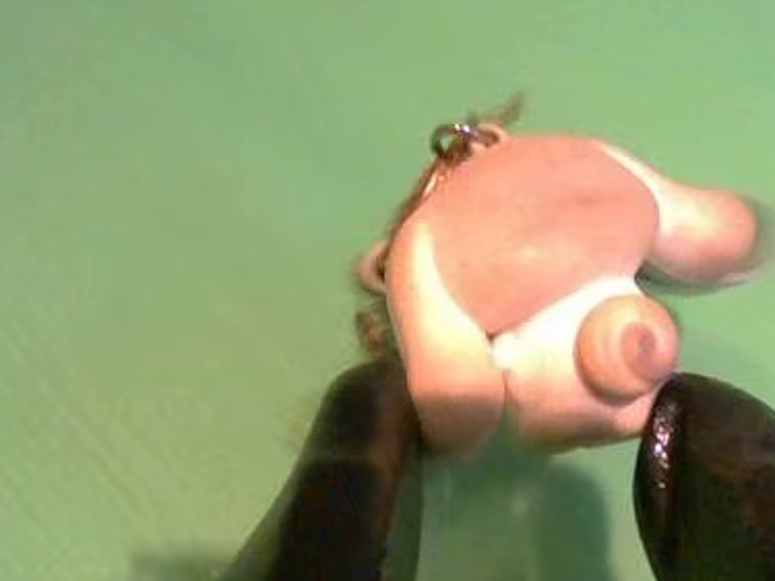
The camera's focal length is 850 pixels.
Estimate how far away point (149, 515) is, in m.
0.172
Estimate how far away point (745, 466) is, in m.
0.077
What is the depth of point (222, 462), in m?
0.177
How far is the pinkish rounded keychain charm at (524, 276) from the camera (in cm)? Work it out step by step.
Actual size ≈ 3.8 cm
Endpoints: (416, 198), (668, 380)
Size in pixels = √((668 − 416)² + (380 − 198)²) = 311 px
Distance from the camera = focal length × actual size ÷ size in pixels = 850 × 3.8 ÷ 311 = 10.4 cm
